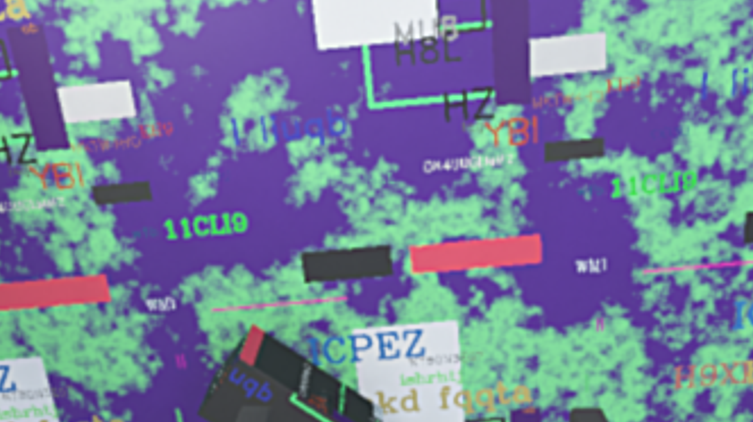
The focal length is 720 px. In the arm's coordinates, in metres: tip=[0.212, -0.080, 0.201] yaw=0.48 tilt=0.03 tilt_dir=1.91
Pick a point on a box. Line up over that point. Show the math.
Box: pixel (305, 407)
Going straight down, the gripper lands at: (395, 173)
Offset right in the image ≈ -0.053 m
Offset up in the image ≈ -0.129 m
Image right, in the arm's axes = (cos(yaw), sin(yaw)) = (cos(0.48), sin(0.48)) = (0.887, 0.462)
Image up, in the arm's axes = (-sin(yaw), cos(yaw)) = (-0.462, 0.887)
Move = offset right × image right + offset up × image up = -0.053 × (0.887, 0.462) + (-0.129) × (-0.462, 0.887) = (0.013, -0.139) m
Goal = tip + move = (0.212, -0.080) + (0.013, -0.139) = (0.225, -0.219) m
Length of the move = √(0.013² + (-0.139)²) = 0.140 m
Lined up before the move (within 0.02 m)? 0.140 ≥ 0.02, so no
